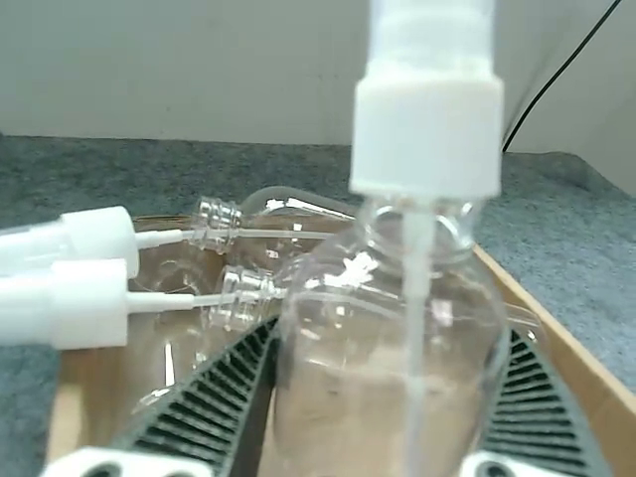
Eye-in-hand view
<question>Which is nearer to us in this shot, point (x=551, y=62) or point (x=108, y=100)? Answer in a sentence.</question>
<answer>Between point (x=551, y=62) and point (x=108, y=100), the one more in the foreground is point (x=108, y=100).</answer>
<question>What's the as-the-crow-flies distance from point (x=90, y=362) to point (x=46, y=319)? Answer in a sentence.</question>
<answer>The direct distance between point (x=90, y=362) and point (x=46, y=319) works out to 1.7 centimeters.</answer>
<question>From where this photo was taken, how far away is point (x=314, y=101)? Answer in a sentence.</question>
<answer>Relative to the camera, point (x=314, y=101) sits at a depth of 36.1 centimeters.</answer>
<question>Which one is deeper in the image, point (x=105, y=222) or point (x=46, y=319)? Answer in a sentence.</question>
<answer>Of point (x=46, y=319) and point (x=105, y=222), the more remote from the camera is point (x=105, y=222).</answer>
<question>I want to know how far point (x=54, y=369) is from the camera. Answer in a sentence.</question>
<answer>The estimated depth of point (x=54, y=369) from the camera is 16.3 centimeters.</answer>
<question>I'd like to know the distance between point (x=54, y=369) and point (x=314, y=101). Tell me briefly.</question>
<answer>Straight-line distance, point (x=54, y=369) to point (x=314, y=101): 26.8 centimeters.</answer>
